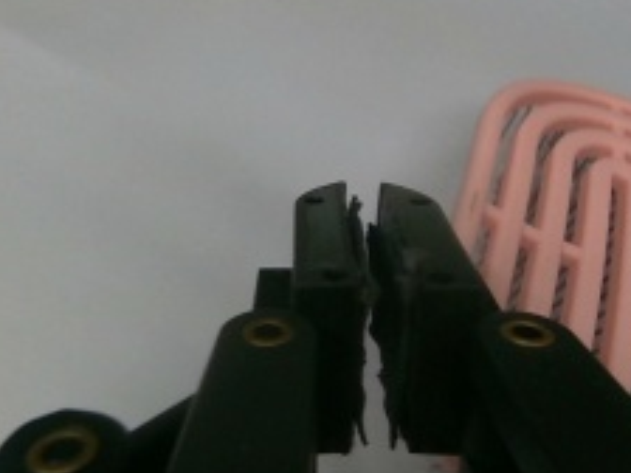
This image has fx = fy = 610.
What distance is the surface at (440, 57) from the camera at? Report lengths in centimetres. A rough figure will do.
21
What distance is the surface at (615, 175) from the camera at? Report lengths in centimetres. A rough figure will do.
15
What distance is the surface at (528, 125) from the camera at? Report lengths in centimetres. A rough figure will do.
15
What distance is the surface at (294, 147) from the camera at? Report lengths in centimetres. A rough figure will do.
19
